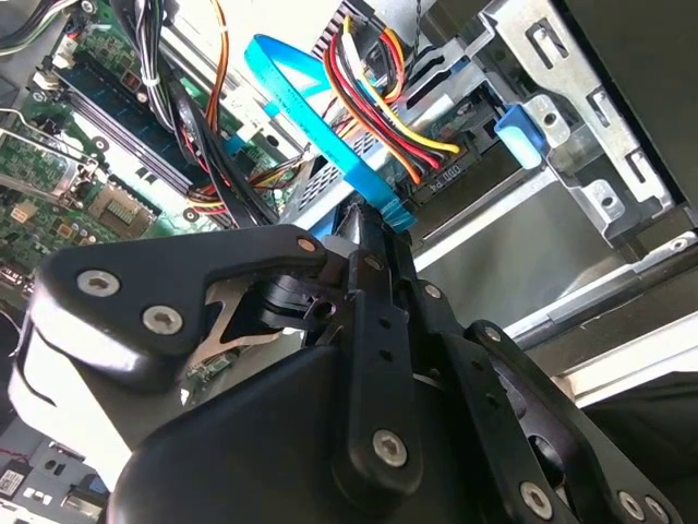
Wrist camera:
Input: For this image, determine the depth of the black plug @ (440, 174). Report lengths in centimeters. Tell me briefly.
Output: The z-distance from the camera to the black plug @ (440, 174) is 13.6 centimeters.
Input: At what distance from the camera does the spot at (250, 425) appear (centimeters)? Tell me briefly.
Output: From the lens, the spot at (250, 425) is about 6.3 centimeters away.
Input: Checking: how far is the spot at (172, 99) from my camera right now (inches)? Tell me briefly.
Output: Along the camera's viewing axis, the spot at (172, 99) is 8.5 inches out.
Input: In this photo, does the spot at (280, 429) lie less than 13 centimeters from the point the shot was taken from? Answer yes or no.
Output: Yes.
